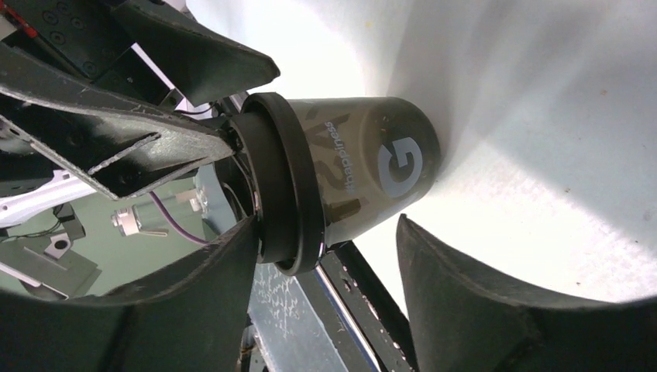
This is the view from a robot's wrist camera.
[request] Tell me if the point at (440, 205) is farther away than the point at (560, 219).
1. Yes
2. No
[reply] 1
[request] Tell me if the cup at pixel (364, 171) is farther away than the point at (39, 216).
1. No
2. Yes
[reply] 1
[request] Tell me if the point at (179, 198) is farther away than the point at (382, 232).
1. Yes
2. No
[reply] 1
[request] Tell me if the point at (515, 221) is farther away than the point at (500, 301).
1. Yes
2. No
[reply] 1
